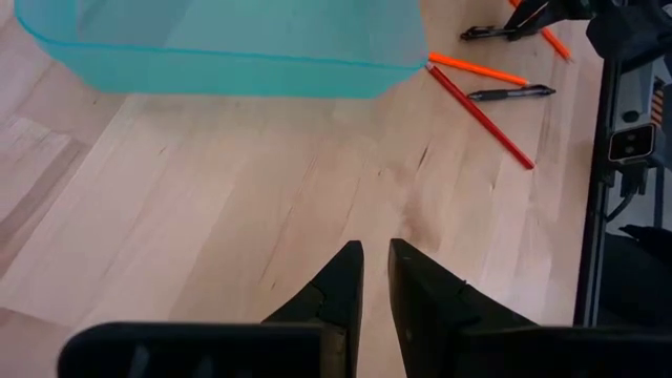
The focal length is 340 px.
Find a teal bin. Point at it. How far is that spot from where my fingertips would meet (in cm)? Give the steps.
Where the fingertips would meet: pixel (370, 251), depth ≈ 11.0 cm
Teal bin: pixel (320, 61), depth ≈ 23.1 cm
Forward = object depth - fingertip depth = 23.1 - 11.0 = 12.1 cm
Right of the fingertips ≈ -2.3 cm
Down from the fingertips ≈ -10.8 cm
Straight-line distance = √(forward² + right² + down²) = √(12.1² + (-2.3)² + (-10.8)²) = 16.4 cm
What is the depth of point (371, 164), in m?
0.31
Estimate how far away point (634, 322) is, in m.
0.38
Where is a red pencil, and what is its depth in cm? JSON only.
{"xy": [435, 71], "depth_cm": 35.5}
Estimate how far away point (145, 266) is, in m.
0.23
